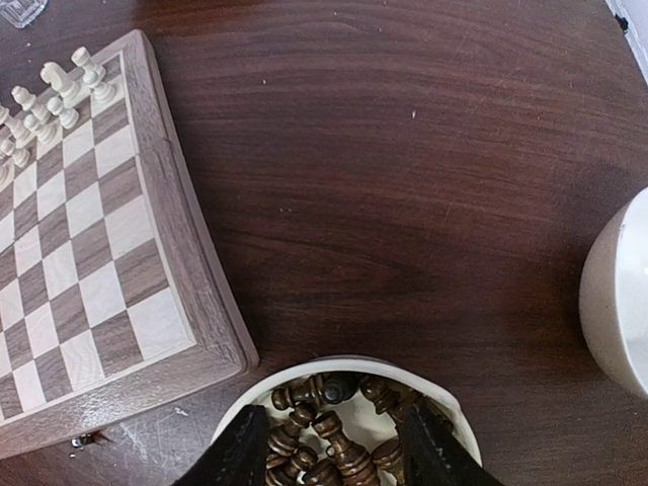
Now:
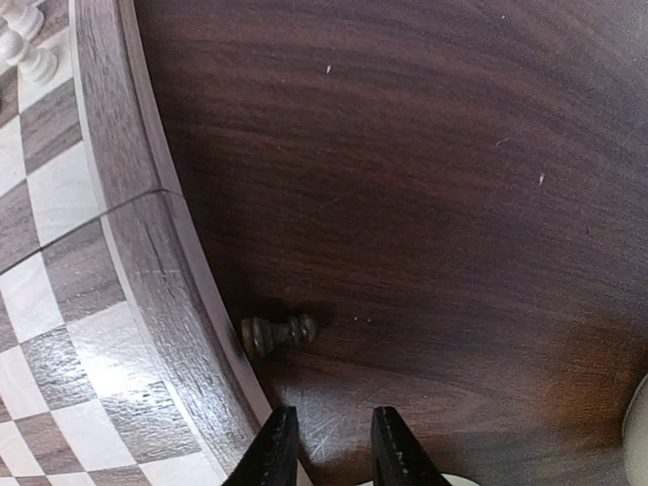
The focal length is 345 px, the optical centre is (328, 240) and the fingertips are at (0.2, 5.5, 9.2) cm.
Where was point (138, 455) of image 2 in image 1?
[128, 300]
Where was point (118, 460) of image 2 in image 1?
[115, 310]
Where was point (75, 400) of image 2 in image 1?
[98, 267]
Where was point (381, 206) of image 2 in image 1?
[295, 144]
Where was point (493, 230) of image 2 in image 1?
[376, 148]
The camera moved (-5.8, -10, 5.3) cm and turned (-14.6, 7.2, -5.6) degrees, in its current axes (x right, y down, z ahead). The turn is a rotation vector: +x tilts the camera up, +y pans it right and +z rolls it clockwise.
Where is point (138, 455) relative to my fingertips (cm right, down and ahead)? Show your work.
Match in image 1: (128, 300)
Lens distortion: too large to triangulate
Depth by eye ≈ 9.8 cm
Right of the camera ≈ -7.1 cm
Down from the camera ≈ 8.0 cm
From the fingertips = (right, down, depth) − fingertips = (-7.1, 8.0, 9.8) − (0.2, 5.5, 9.2) = (-7.3, 2.5, 0.6) cm
Would closing now pinch that exact spot? no
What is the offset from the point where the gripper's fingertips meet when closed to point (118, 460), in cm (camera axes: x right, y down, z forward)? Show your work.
Match in image 1: (115, 310)
Lens distortion: too large to triangulate
Depth by eye ≈ 9.7 cm
Right of the camera ≈ -8.1 cm
Down from the camera ≈ 8.5 cm
From the fingertips = (right, down, depth) − fingertips = (-8.1, 8.5, 9.7) − (0.2, 5.5, 9.2) = (-8.3, 3.0, 0.5) cm
Would closing now pinch that exact spot? no
